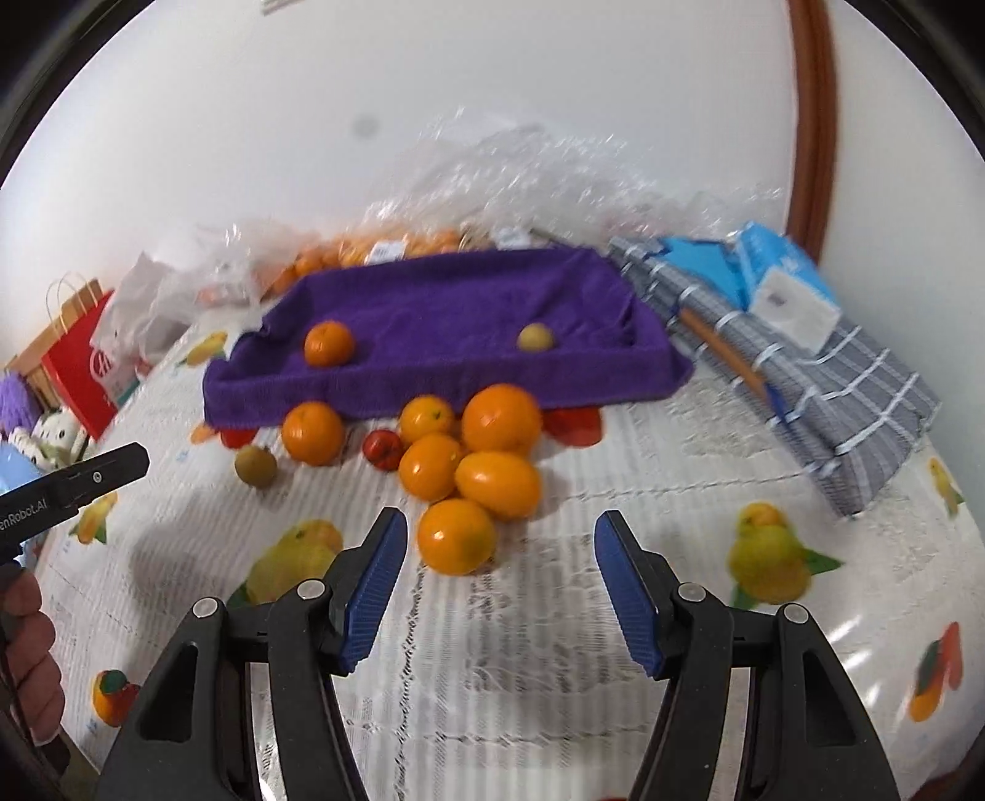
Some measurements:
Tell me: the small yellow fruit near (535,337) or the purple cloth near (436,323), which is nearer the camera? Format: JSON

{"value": "small yellow fruit"}

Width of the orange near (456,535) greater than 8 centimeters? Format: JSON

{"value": false}

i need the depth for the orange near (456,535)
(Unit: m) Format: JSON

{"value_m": 0.153}

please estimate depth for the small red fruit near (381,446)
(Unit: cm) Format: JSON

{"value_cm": 20.4}

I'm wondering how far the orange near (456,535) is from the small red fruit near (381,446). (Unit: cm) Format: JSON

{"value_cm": 7.7}

